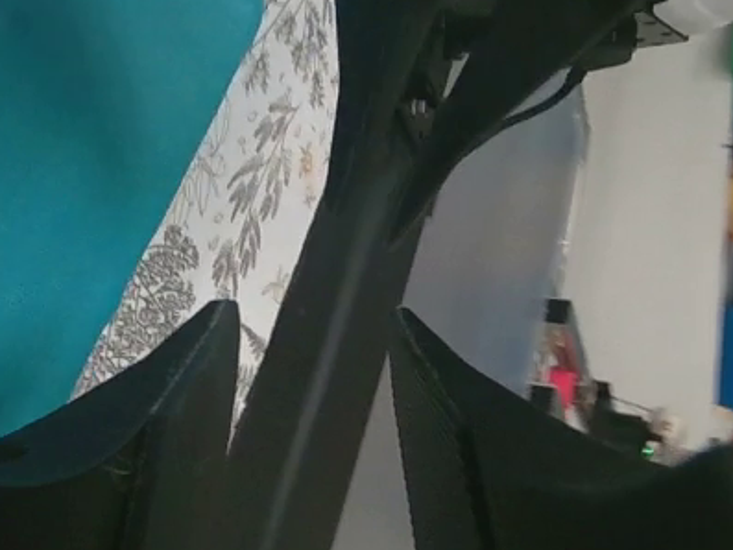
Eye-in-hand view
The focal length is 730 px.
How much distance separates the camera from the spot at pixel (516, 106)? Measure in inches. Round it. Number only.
5
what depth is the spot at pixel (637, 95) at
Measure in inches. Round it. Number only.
107
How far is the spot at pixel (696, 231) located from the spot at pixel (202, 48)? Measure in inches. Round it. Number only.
97
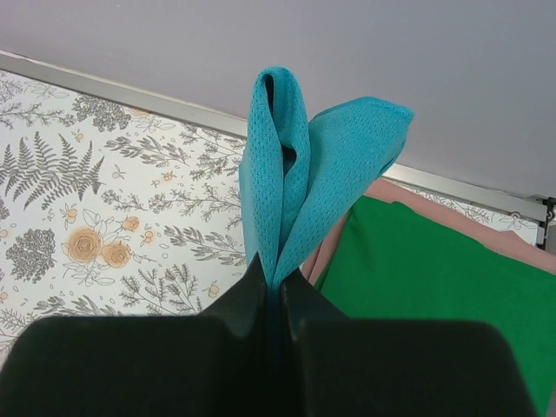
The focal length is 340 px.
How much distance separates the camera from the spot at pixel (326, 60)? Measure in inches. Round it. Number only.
11
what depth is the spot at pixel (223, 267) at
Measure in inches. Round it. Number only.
15
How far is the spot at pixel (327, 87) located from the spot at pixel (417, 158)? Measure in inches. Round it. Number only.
6
